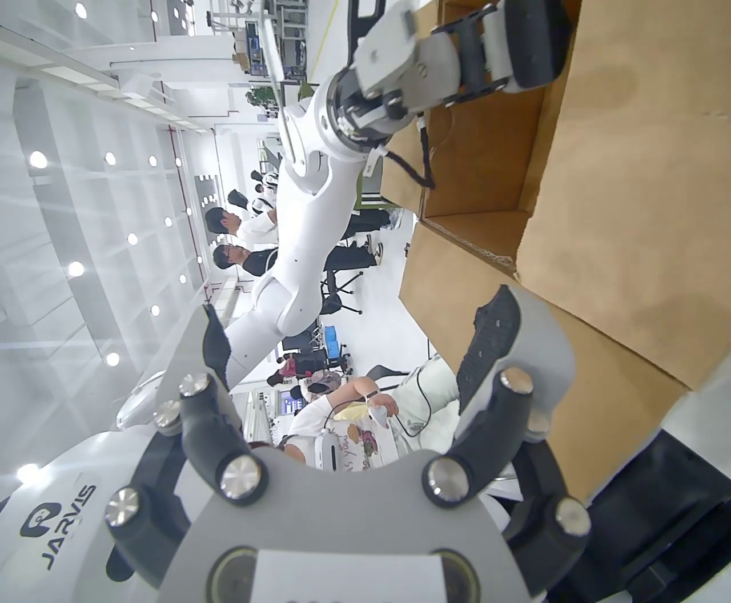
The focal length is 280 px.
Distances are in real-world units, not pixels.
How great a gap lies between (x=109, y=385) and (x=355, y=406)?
202.69 inches

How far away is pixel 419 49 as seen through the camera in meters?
0.163

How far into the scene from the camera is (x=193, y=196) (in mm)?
6088

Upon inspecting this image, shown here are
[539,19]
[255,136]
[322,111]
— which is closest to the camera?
[539,19]

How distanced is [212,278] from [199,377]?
734.7 centimetres

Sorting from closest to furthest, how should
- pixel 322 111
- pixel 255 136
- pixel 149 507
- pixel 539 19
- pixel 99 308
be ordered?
1. pixel 149 507
2. pixel 539 19
3. pixel 322 111
4. pixel 99 308
5. pixel 255 136

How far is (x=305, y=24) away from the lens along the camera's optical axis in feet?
13.693

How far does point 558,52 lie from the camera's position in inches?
5.93

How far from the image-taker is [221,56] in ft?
15.127

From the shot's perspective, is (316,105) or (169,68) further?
(169,68)

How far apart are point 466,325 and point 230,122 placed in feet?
23.538

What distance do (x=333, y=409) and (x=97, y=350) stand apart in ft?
16.327

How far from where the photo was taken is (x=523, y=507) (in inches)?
2.55

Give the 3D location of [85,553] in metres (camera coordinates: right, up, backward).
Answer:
(-0.217, -0.211, -0.192)

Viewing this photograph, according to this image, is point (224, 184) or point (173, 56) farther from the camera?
point (224, 184)

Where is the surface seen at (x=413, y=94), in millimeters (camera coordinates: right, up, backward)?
(38, 130, -171)

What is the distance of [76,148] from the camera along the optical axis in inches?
146.68

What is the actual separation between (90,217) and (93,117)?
5.350ft

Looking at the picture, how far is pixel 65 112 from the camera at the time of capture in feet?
11.589

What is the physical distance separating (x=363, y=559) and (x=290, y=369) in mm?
4453

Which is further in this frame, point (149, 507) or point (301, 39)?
point (301, 39)

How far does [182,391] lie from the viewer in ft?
0.254

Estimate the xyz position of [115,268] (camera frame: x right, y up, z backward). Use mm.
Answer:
(-3960, 425, -4394)
